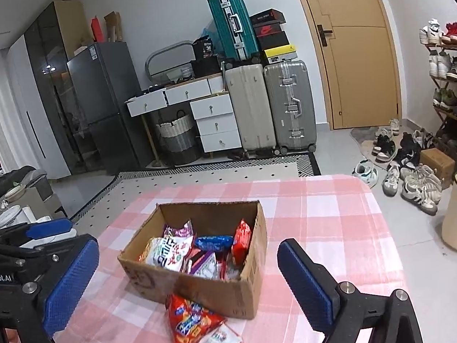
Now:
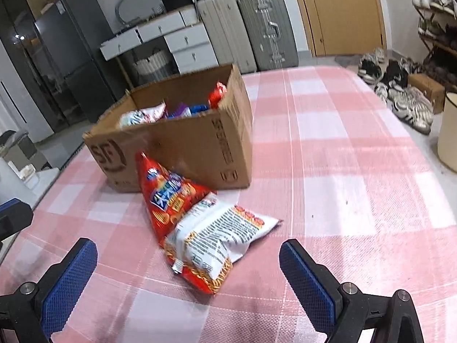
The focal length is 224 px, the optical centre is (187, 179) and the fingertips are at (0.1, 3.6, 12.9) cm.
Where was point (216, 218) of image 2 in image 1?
out of view
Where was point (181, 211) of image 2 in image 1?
[198, 336]
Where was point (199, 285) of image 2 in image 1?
out of view
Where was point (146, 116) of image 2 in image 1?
[175, 246]
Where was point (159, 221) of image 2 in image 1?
[180, 342]
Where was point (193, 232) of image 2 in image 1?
out of view
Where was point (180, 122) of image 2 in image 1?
[207, 281]
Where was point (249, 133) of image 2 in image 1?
[261, 269]
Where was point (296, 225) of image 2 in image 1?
out of view
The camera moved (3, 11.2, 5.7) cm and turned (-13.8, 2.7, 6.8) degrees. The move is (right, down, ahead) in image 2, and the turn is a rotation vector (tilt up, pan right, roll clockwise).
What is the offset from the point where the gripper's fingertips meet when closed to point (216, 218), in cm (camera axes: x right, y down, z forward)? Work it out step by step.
Match in image 1: out of view, so can't triangulate
Depth by eye ≈ 19.8 cm
Right of the camera = (x - centre x) * depth / focal length = (216 - 187) * 19.8 / 224 = 2.6 cm
Down from the camera = (y - centre y) * depth / focal length = (218 - 179) * 19.8 / 224 = 3.4 cm
From the fingertips = (right, down, depth) - fingertips = (2.6, 3.4, 19.8) - (0.1, 3.6, 12.9) = (2.5, -0.2, 6.9) cm
Between the fingers? no
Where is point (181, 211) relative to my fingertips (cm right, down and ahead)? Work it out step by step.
Match in image 1: (198, 336)
Lens distortion: too large to triangulate
Depth by eye ≈ 23.8 cm
Right of the camera = (x - centre x) * depth / focal length = (181 - 187) * 23.8 / 224 = -0.6 cm
Down from the camera = (y - centre y) * depth / focal length = (211 - 179) * 23.8 / 224 = 3.4 cm
From the fingertips = (right, down, depth) - fingertips = (-0.6, 3.4, 23.8) - (0.1, 3.6, 12.9) = (-0.7, -0.2, 10.9) cm
Between the fingers? no
